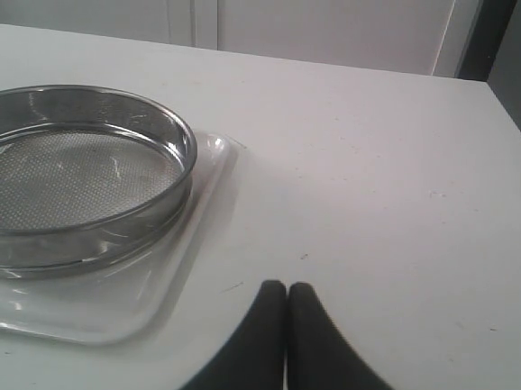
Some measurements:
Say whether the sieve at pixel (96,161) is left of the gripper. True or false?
true
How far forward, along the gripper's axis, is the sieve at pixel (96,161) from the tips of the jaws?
approx. 0.294 m
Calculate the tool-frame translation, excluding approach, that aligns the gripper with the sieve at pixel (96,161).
0.170 m left, 0.039 m down
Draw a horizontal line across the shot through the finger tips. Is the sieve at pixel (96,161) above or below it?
above
